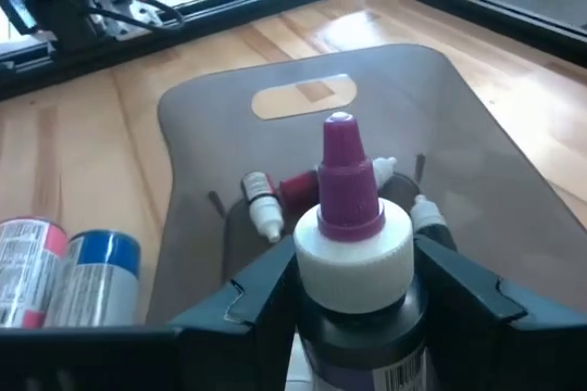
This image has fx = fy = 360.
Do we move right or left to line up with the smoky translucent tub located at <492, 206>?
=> right
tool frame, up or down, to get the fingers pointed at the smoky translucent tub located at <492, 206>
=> down
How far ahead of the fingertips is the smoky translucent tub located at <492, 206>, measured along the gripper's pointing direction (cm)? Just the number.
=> 9.5
